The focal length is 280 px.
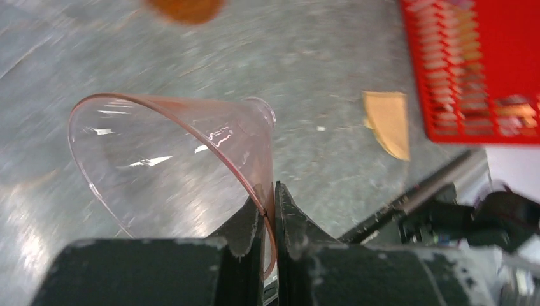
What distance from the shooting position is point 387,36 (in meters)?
0.464

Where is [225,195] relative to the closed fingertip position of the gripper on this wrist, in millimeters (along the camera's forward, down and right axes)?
(138, 25, -49)

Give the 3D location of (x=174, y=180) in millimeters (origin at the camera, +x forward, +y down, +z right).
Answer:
(258, 25, -94)

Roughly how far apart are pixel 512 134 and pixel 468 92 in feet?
0.287

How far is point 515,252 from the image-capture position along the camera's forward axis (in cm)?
39.0

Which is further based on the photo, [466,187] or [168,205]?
[466,187]

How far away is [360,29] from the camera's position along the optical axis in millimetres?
423

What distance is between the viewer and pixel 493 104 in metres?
0.415

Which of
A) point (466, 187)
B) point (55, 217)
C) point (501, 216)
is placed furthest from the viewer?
point (466, 187)

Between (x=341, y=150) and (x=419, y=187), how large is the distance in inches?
8.51

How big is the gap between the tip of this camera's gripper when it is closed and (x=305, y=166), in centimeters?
20.5

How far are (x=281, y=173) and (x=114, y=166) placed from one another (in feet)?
0.568

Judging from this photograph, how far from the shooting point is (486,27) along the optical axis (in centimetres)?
39.1

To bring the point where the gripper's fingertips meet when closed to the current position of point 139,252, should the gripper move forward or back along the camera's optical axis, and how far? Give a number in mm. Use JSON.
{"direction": "back", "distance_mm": 117}

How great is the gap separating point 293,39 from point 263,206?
29.5cm

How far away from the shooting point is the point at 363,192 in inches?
16.26

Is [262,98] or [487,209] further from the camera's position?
[487,209]

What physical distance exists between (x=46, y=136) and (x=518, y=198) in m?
0.576

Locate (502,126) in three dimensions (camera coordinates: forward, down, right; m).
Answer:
(0.416, -0.041, 0.349)

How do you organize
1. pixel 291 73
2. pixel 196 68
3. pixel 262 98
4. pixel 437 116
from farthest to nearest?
1. pixel 437 116
2. pixel 291 73
3. pixel 262 98
4. pixel 196 68

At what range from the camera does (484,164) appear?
675 millimetres

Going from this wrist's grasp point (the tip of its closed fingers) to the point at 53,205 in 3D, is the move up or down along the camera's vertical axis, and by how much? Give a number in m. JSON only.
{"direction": "down", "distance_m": 0.021}

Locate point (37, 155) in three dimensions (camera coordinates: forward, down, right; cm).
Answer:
(20.3, 0.2, -17.6)

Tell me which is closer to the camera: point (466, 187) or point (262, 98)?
point (262, 98)

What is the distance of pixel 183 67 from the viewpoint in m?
0.267

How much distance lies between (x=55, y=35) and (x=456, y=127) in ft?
1.805

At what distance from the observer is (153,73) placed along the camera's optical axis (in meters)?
0.251
